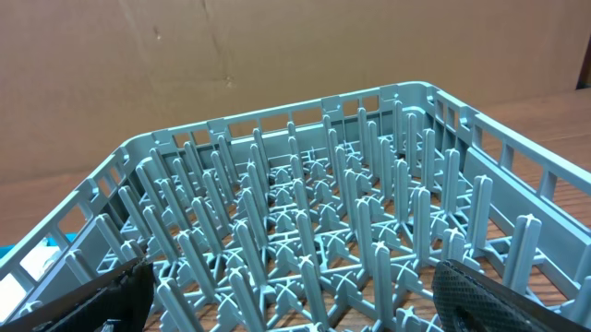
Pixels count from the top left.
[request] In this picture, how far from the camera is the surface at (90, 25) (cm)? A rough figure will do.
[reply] Close to 53 centimetres.
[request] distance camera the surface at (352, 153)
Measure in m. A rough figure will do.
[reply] Its depth is about 0.49 metres.
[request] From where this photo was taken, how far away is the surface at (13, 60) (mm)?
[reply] The surface at (13, 60) sits about 561 millimetres away.
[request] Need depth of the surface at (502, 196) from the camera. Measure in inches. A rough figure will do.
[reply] The camera is 12 inches from the surface at (502, 196).
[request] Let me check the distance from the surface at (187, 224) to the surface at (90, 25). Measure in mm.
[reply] approx 421 millimetres
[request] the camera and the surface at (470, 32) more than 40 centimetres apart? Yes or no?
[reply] Yes.
